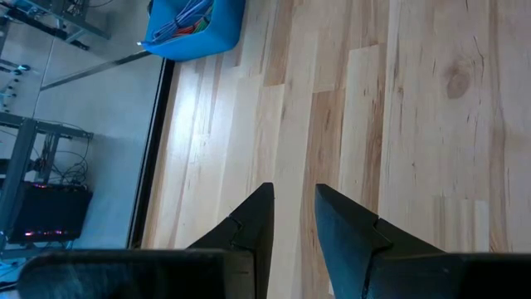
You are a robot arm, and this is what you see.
sideways offset the blue bin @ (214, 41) vs gripper
Roughly is fine.
10 cm left
Gripper frame: the blue bin's up/down offset from the tool axis? Roughly is fine.
8 cm up
distance from camera to the blue bin? Roughly is fine.
43 cm
